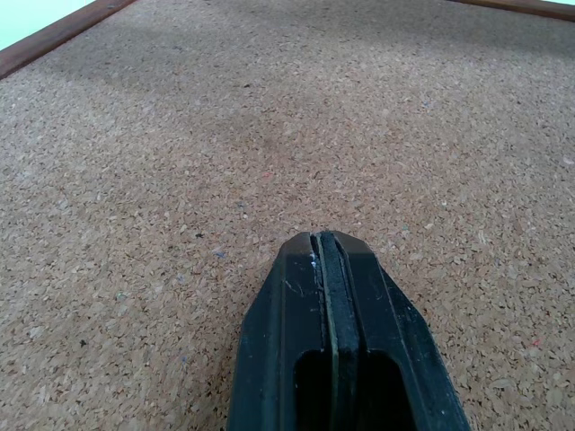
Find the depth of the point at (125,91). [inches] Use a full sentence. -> From the viewpoint of this photo, the point at (125,91) is 6.4 in away.
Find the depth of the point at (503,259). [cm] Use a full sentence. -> Along the camera's viewing axis, the point at (503,259) is 10.9 cm out.
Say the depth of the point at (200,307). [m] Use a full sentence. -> From where the picture was taken, the point at (200,307) is about 0.098 m away.
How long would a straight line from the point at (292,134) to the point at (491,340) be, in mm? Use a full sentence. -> Going straight from the point at (292,134) to the point at (491,340) covers 99 mm.
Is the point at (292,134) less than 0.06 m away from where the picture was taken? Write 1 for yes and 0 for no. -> 0
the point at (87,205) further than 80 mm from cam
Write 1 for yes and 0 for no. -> 1
